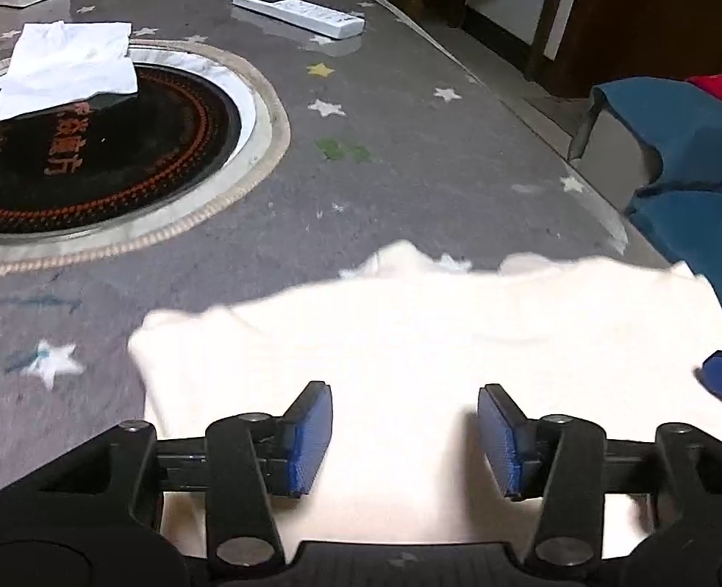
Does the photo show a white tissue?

yes

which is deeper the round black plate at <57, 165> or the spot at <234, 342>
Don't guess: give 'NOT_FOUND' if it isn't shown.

the round black plate at <57, 165>

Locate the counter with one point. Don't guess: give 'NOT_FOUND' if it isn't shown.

<417, 157>

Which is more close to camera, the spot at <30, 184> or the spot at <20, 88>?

the spot at <30, 184>

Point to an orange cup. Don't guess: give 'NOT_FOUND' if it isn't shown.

NOT_FOUND

